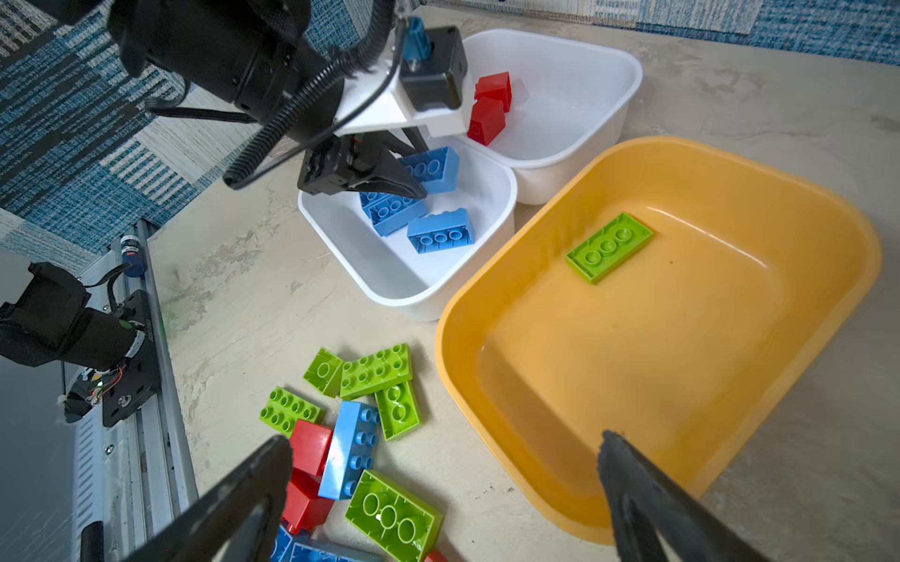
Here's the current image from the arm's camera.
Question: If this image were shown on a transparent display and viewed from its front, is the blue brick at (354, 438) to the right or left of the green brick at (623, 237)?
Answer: left

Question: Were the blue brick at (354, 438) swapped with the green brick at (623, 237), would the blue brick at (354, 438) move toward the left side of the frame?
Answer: no

